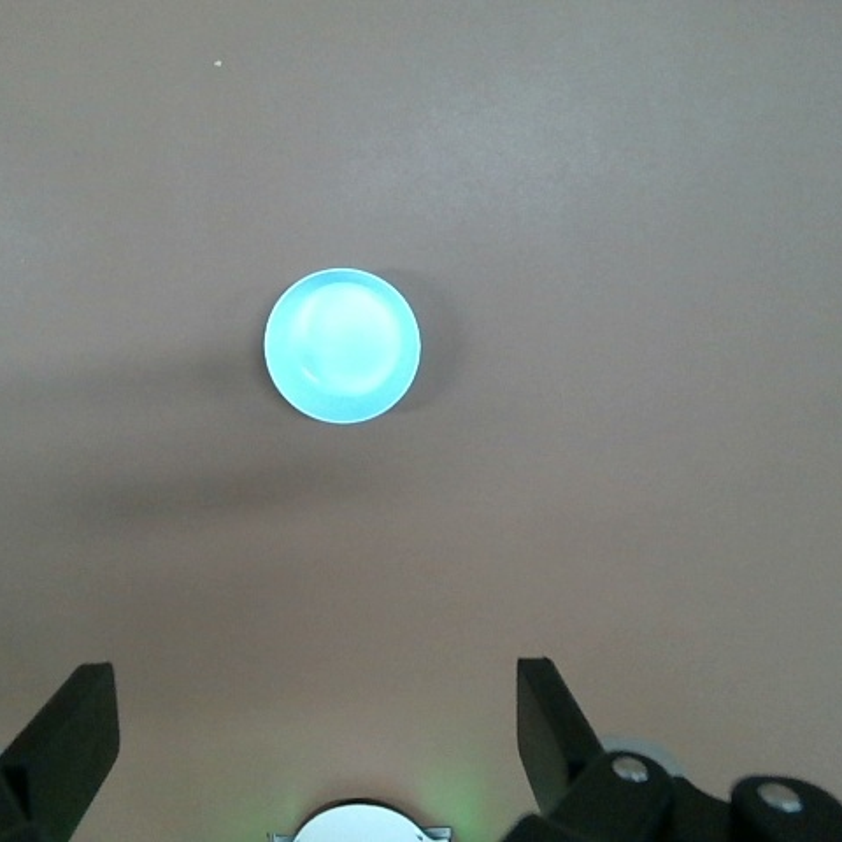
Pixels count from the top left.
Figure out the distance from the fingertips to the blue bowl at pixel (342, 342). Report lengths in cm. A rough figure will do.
Approximately 43 cm
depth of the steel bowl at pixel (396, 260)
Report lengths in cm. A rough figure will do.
I can't find the steel bowl in this picture.
